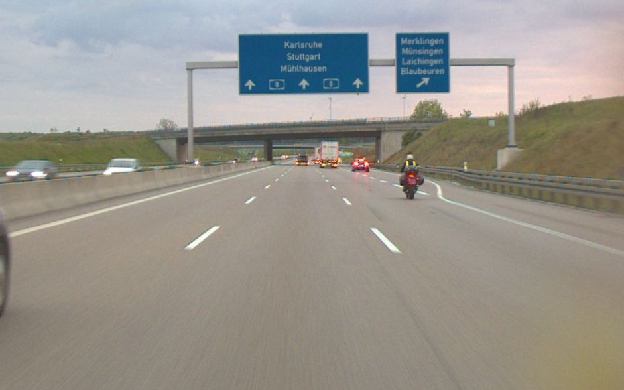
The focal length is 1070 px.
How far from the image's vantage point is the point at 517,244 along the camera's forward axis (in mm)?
19494

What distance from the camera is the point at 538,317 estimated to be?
1049 cm

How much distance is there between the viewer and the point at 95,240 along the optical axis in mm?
19154

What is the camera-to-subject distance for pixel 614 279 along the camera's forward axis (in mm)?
13918

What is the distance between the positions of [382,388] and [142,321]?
3.37 m

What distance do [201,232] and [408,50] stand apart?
5455 cm

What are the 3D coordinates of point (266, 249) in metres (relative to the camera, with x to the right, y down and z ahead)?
(-0.78, 0.87, 18.15)

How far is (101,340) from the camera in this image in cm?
904

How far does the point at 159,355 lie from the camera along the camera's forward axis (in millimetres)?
8413

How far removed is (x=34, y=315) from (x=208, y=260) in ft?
18.4

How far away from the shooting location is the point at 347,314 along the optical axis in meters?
10.6

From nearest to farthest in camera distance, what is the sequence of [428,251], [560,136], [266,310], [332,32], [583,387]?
[583,387] → [266,310] → [428,251] → [560,136] → [332,32]

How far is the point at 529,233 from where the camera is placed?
2258cm

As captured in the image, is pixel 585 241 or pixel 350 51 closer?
pixel 585 241

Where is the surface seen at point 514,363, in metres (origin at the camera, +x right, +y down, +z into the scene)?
(1.53, 1.21, 8.14)

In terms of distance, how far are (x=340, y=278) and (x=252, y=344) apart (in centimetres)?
502

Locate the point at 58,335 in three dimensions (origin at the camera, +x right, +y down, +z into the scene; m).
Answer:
(-2.20, 1.16, 9.35)

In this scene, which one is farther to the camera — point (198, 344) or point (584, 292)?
point (584, 292)

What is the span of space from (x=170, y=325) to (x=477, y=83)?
66.3m

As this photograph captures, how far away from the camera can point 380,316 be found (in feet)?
34.1

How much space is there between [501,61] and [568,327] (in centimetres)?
6651

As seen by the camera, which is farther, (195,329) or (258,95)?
(258,95)

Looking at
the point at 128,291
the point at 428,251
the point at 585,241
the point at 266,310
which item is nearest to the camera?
the point at 266,310
